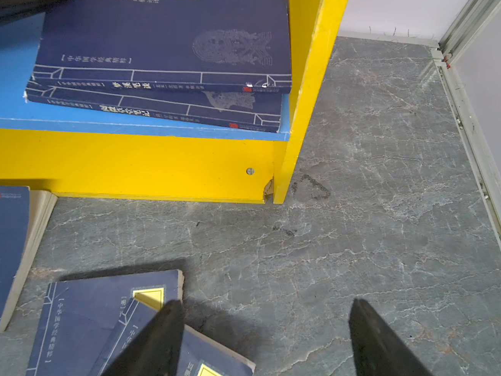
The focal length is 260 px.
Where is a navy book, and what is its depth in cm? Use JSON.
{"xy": [84, 304], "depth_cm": 25.3}
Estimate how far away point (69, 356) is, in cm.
23.6
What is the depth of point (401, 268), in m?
0.30
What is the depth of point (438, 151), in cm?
38.1
